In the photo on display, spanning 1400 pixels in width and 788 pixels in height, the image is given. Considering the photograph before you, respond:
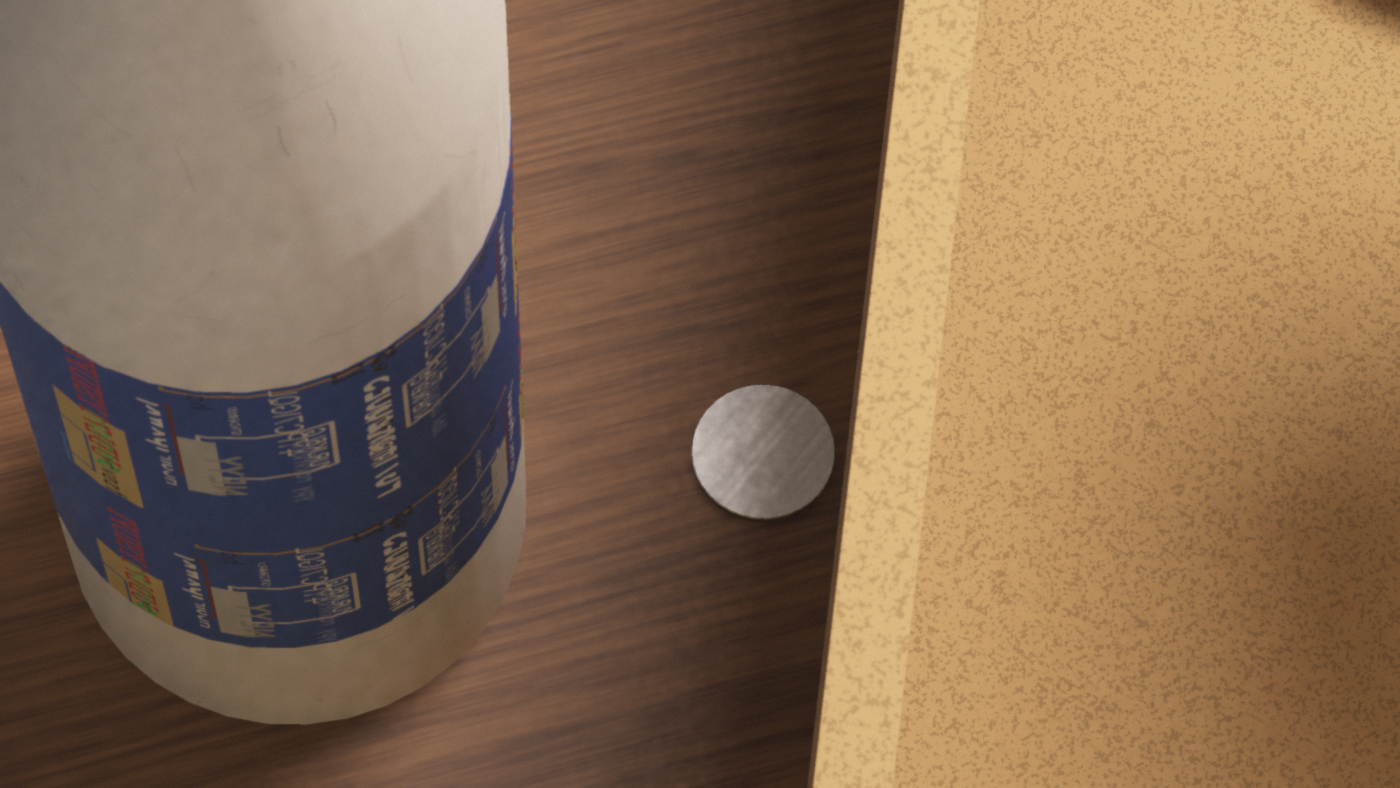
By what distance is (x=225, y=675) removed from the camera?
79.2cm

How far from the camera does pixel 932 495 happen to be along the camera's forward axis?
826 mm

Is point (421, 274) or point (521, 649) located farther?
point (521, 649)

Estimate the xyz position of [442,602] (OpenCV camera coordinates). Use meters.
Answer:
(-0.041, 0.033, 0.786)

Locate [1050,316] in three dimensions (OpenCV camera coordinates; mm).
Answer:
(59, -13, 838)

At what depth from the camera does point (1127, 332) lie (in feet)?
2.747

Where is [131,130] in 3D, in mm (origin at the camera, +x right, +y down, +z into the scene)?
(-71, -33, 621)

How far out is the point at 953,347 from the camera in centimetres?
83.6

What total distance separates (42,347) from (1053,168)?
223mm

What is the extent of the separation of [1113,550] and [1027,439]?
0.024 metres

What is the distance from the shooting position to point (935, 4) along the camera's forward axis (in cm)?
67.4

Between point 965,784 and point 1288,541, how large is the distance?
68 millimetres

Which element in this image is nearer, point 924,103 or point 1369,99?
point 924,103

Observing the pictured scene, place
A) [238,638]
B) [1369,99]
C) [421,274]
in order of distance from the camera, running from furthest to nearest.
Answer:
[1369,99], [238,638], [421,274]

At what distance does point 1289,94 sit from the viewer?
33.60 inches

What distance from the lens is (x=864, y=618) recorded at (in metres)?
0.642

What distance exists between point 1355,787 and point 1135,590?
0.158 feet

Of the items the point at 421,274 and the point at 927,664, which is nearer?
the point at 421,274

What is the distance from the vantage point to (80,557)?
78.6cm

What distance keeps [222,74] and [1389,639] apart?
27.9 centimetres

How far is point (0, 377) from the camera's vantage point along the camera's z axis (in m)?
0.834

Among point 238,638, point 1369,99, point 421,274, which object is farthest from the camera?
point 1369,99

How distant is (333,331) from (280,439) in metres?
0.035
